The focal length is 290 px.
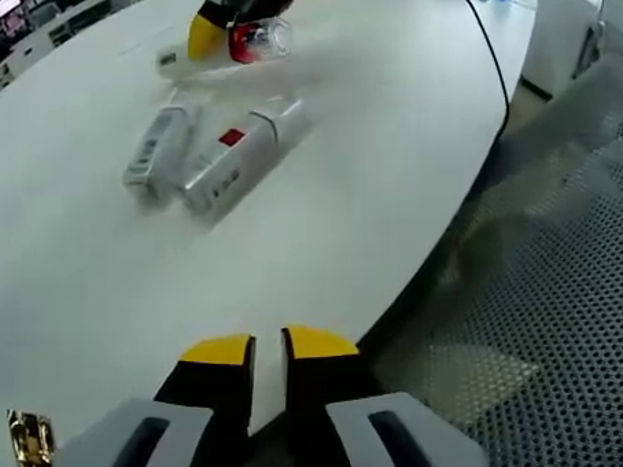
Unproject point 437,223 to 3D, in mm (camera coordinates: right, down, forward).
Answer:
(84, -5, 182)

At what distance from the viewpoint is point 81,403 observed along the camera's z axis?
0.118 metres

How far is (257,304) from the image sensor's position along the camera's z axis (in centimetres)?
15.9

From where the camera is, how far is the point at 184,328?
150 millimetres

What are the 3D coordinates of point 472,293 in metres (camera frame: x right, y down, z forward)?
(0.100, 0.039, 0.157)

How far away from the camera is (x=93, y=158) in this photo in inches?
8.81

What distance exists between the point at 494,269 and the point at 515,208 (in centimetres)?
5.9

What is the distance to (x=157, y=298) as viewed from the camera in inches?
6.23

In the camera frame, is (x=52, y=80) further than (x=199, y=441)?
Yes

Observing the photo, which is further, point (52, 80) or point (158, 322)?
point (52, 80)

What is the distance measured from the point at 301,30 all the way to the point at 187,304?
1.257ft

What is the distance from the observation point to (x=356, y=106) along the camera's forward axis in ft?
0.800

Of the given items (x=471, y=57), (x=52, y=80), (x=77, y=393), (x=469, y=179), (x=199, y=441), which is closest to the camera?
(x=199, y=441)

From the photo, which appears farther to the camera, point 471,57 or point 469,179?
point 471,57

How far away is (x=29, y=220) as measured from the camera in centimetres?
18.6

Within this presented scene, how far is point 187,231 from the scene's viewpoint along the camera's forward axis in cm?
18.2

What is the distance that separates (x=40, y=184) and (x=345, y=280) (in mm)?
320

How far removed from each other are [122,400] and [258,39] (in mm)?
292

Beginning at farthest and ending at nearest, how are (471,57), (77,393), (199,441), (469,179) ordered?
(471,57) → (469,179) → (77,393) → (199,441)

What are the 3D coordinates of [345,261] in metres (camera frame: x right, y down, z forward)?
(0.020, 0.017, 0.171)

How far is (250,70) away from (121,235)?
22.5 cm

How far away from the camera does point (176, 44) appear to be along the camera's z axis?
0.244m

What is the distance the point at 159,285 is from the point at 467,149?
0.841ft
